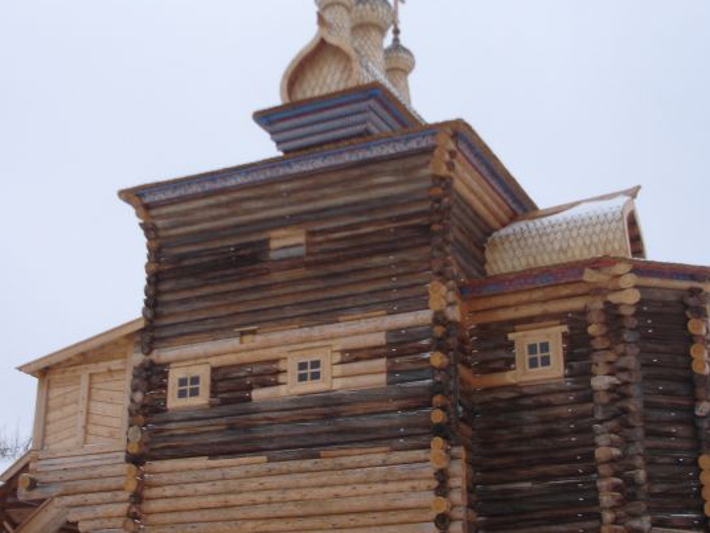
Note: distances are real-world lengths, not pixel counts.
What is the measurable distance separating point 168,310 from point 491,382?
6062 millimetres

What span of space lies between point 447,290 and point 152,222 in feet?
20.2

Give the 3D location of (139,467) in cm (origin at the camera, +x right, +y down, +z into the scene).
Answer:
(-379, 354, 2054)

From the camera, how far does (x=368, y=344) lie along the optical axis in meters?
19.4

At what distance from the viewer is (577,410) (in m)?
18.8

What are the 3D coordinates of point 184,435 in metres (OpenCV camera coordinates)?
(-2.99, 2.97, 20.51)

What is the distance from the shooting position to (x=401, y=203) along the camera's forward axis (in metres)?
20.0

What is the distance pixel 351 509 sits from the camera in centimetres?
1866

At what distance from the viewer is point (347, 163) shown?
20.4 meters

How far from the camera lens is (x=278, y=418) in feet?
64.8

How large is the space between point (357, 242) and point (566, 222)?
401 cm

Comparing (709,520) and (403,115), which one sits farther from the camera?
(403,115)

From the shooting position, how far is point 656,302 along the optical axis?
62.7ft

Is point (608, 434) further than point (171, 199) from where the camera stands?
No

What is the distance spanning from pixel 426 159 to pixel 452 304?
2542mm

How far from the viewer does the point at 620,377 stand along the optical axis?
60.9ft

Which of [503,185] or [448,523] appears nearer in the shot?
[448,523]

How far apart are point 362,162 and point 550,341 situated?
4423mm

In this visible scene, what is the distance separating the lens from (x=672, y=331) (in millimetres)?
19052

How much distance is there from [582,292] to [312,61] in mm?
7976

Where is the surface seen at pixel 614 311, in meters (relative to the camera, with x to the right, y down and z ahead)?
(4.16, 0.72, 18.93)
